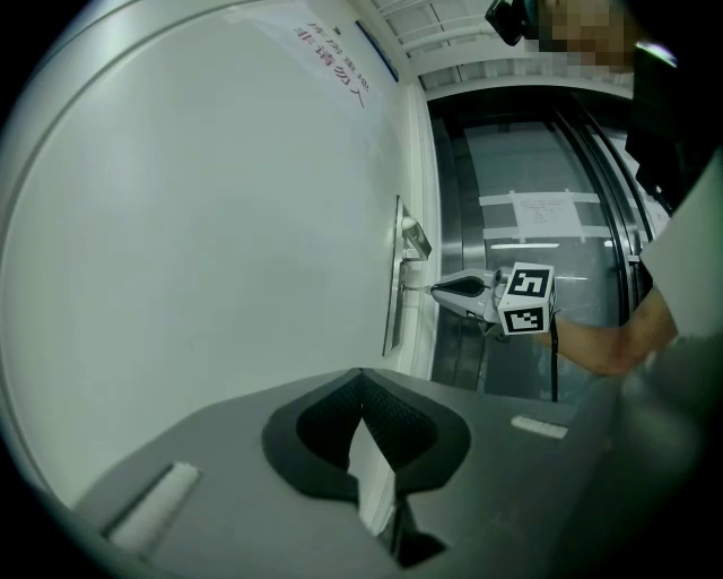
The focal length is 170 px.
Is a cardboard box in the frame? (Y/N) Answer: N.
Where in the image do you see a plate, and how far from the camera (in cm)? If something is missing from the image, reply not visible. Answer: (393, 283), 32 cm
